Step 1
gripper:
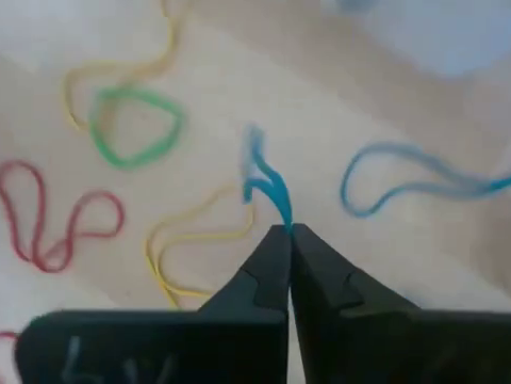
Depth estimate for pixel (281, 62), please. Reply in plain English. I'd estimate 0.218 metres.
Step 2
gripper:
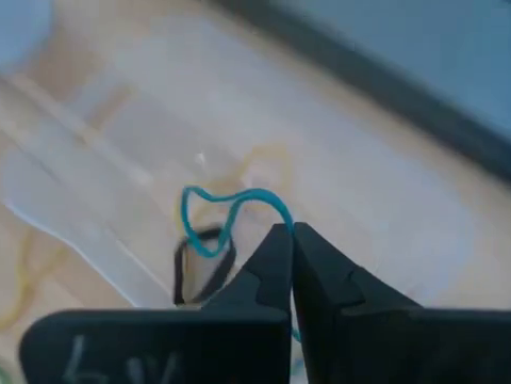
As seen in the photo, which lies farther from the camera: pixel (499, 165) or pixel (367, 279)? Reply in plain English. Pixel (499, 165) is the farther one.
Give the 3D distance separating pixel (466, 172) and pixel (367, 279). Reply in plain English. About 0.215 metres, straight-line.
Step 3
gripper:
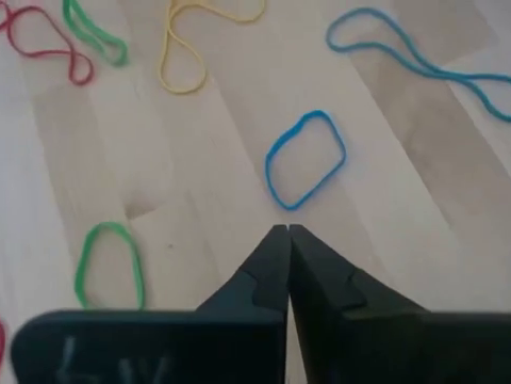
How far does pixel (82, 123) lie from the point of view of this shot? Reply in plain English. About 0.260 metres from the camera.
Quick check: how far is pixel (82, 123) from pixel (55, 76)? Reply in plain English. It's about 0.053 metres.
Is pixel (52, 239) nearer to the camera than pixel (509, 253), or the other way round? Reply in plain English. It looks like pixel (509, 253) is nearer.
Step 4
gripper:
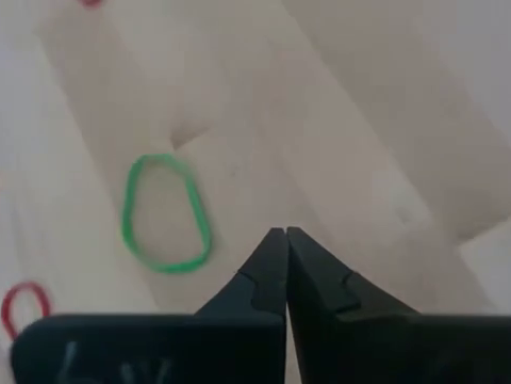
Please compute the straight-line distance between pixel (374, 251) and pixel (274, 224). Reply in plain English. About 0.049 metres apart.
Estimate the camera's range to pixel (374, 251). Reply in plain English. Somewhere near 0.164 metres.
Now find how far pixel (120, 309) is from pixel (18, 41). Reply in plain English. Somewhere around 0.190 metres.
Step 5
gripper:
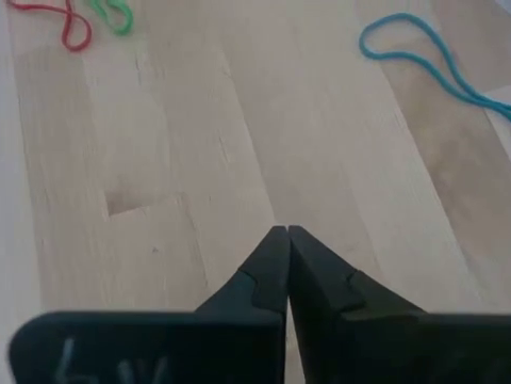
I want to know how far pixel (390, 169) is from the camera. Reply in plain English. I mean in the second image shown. About 0.246 metres.
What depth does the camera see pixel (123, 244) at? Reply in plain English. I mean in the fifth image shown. About 0.199 metres.
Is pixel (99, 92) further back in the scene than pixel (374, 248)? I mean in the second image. yes
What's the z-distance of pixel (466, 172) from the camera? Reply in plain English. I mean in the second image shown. Looks like 0.244 metres.
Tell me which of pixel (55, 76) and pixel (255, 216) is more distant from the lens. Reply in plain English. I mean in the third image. Pixel (55, 76) is more distant.
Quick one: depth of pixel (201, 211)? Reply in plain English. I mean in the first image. I'd estimate 0.220 metres.
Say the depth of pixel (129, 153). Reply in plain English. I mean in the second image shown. 0.255 metres, roughly.
